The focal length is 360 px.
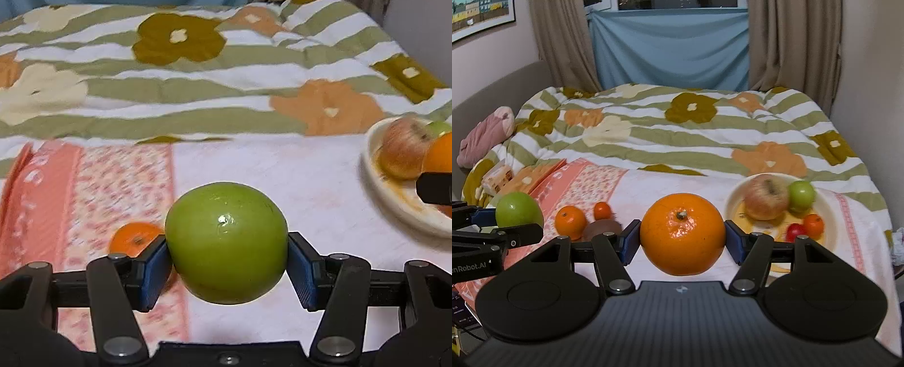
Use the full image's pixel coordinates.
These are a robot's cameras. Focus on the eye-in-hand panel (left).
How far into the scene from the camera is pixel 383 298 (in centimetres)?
9.9

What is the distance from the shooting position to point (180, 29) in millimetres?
961

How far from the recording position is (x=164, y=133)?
739mm

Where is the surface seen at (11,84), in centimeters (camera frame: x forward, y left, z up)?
(80.0, 56.1, 24.8)

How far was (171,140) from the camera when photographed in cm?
72.3

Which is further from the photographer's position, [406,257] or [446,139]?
[406,257]

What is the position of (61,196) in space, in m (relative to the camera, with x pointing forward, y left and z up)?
(0.359, 0.174, -0.015)

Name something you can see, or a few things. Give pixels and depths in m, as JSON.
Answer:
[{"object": "pink-patterned cloth", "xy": [333, 192], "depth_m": 0.388}, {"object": "large glossy green apple", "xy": [227, 243], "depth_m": 0.127}]

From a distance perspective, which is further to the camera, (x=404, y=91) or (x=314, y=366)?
(x=404, y=91)

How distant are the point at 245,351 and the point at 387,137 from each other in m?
0.376

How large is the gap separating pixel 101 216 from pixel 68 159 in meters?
0.100

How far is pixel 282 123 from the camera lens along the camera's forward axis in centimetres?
76.1

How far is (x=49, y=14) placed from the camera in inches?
41.50

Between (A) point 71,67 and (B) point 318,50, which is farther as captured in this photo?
(B) point 318,50

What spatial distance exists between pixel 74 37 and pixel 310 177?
3.010ft

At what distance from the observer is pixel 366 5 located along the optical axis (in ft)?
4.575

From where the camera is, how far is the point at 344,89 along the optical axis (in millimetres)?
864

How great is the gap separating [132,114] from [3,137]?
1.012 ft
